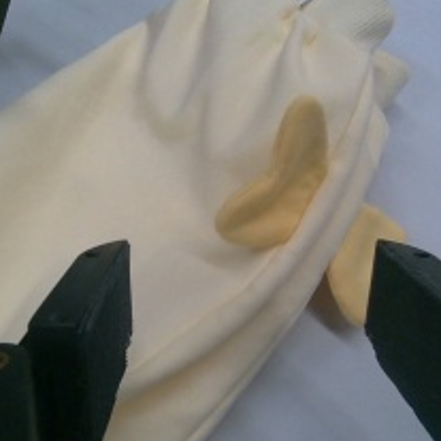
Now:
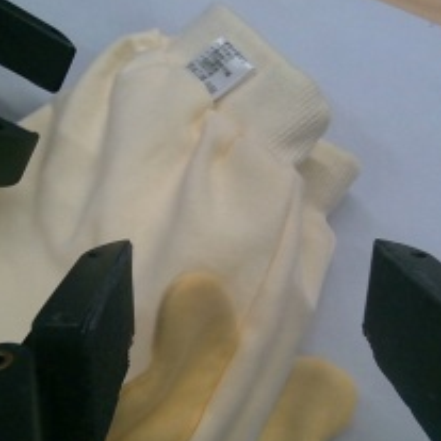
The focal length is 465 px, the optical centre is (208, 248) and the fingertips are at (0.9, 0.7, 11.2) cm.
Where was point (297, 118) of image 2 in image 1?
[369, 16]
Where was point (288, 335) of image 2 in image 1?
[359, 180]
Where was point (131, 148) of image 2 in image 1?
[233, 34]
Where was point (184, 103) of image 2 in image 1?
[277, 4]
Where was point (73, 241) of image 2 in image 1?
[181, 112]
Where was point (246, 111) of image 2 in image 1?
[327, 12]
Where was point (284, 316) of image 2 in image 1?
[356, 162]
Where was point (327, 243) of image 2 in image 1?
[384, 130]
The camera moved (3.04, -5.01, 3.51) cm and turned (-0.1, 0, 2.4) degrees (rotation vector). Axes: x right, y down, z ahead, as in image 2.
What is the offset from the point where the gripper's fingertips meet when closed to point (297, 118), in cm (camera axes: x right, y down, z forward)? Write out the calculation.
In image 1: (369, 16)
Lens distortion: small
Corrected for the turn = (369, 16) rotated by (0.1, 0, -2.4) degrees = (359, 8)
Shift in y = 8 − 118 = -110 px
Pixels from centre = 8 − 248 = -240 px
Depth = (focal length × move down − pixels from centre × move ahead) ÷ shift = (465 × (-5.01) − (-240) × 3.51) ÷ (-110) = (-2329.65 − (-842.4)) ÷ (-110) = -1487.25 ÷ (-110) = 13.5 cm
Right of the camera = (x − centre x) × depth ÷ focal length = (297 − 208) × 13.5 ÷ 465 = 2.6 cm
Down from the camera = (y − centre y) × depth ÷ focal length = (118 − 248) × 13.5 ÷ 465 = -3.8 cm
Offset = (right, down, depth) − fingertips = (2.6, -3.8, 13.5) − (0.9, 0.7, 11.2) = (1.7, -4.5, 2.3) cm
Would closing now pinch that exact spot? no
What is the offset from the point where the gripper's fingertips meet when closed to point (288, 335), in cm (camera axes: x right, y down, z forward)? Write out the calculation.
In image 1: (359, 180)
Lens distortion: small
Corrected for the turn = (359, 180) rotated by (0.1, 0, -2.4) degrees = (356, 173)
Shift in y = 173 − 335 = -162 px
Pixels from centre = 173 − 248 = -75 px
Depth = (focal length × move down − pixels from centre × move ahead) ÷ shift = (465 × (-5.01) − (-75) × 3.51) ÷ (-162) = (-2329.65 − (-263.25)) ÷ (-162) = -2066.4 ÷ (-162) = 12.8 cm
Right of the camera = (x − centre x) × depth ÷ focal length = (288 − 208) × 12.8 ÷ 465 = 2.2 cm
Down from the camera = (y − centre y) × depth ÷ focal length = (335 − 248) × 12.8 ÷ 465 = 2.4 cm
Offset = (right, down, depth) − fingertips = (2.2, 2.4, 12.8) − (0.9, 0.7, 11.2) = (1.3, 1.7, 1.6) cm
Would closing now pinch that exact spot? no
